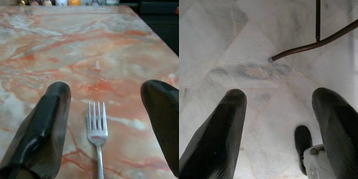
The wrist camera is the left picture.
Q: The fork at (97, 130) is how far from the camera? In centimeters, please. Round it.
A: 17 cm
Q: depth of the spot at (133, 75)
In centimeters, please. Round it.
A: 25 cm
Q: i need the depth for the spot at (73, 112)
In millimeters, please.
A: 187 mm
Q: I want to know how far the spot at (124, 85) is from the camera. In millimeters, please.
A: 232 mm
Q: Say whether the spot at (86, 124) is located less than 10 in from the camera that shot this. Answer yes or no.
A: Yes
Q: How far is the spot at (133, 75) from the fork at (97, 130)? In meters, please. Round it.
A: 0.13 m
